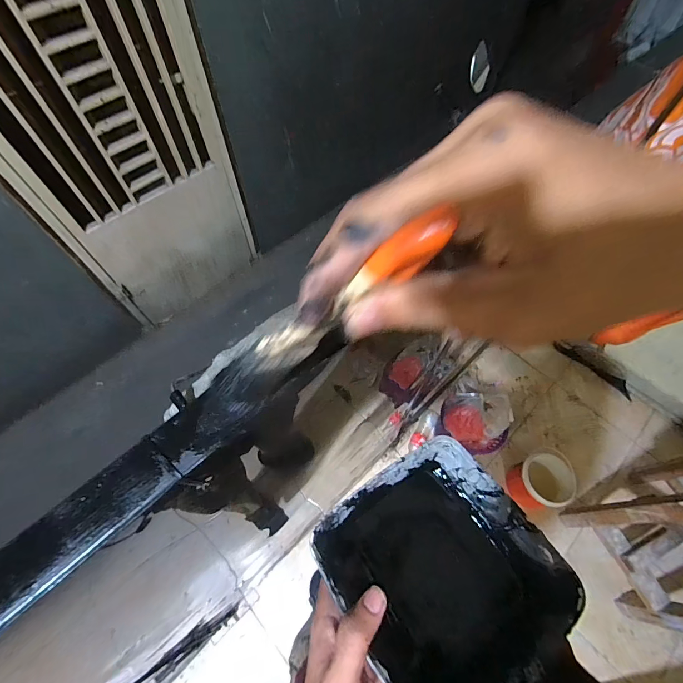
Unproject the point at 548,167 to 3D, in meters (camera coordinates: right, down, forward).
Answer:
(0.057, -0.048, 0.096)

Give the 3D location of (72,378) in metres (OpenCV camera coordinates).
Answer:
(-1.277, 0.175, 1.651)

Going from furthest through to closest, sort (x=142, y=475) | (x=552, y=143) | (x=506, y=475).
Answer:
(x=506, y=475), (x=142, y=475), (x=552, y=143)

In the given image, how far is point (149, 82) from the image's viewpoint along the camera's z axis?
1178 mm

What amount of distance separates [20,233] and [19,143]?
392mm

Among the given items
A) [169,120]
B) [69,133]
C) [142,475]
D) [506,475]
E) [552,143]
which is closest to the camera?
[552,143]

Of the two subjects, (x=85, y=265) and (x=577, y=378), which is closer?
(x=85, y=265)

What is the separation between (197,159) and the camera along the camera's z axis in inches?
57.92

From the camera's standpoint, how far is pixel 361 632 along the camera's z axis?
23.1 centimetres

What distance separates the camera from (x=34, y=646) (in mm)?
991

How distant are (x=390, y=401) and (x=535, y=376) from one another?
0.87 meters

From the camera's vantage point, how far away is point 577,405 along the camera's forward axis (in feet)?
5.11

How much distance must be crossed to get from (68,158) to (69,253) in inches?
14.12

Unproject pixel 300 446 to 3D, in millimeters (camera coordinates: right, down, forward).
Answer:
(-135, 343, 1138)

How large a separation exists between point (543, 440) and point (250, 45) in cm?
196.9

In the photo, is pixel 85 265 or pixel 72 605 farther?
pixel 85 265

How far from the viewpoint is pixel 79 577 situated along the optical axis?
3.928 ft

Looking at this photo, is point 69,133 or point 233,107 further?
point 233,107

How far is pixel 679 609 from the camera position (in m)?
0.99

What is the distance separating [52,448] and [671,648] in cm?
254.0

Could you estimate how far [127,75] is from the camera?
3.689 feet

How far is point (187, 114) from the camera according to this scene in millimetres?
1335

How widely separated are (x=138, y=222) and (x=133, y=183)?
168 millimetres
